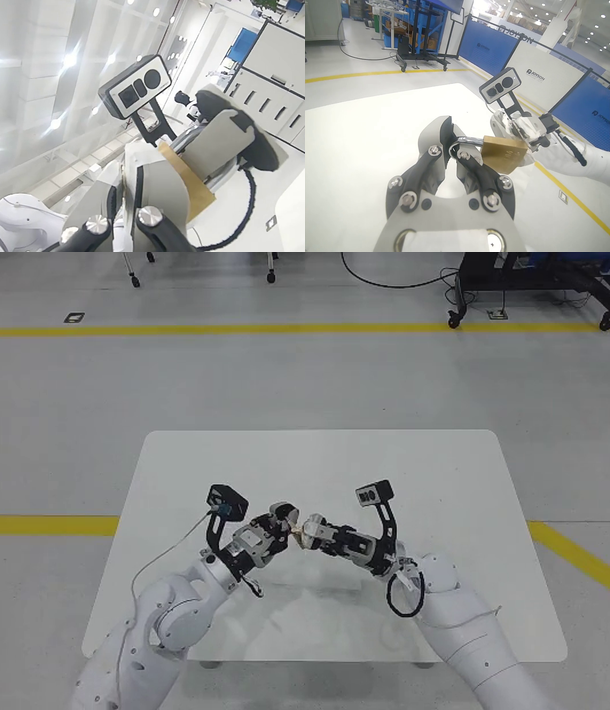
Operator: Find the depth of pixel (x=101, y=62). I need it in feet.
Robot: approximately 16.8 feet
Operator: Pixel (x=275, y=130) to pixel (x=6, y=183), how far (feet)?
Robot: approximately 14.6 feet
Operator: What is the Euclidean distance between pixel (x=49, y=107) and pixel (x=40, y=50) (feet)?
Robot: approximately 3.5 feet
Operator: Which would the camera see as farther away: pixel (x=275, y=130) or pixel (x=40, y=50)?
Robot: pixel (x=40, y=50)
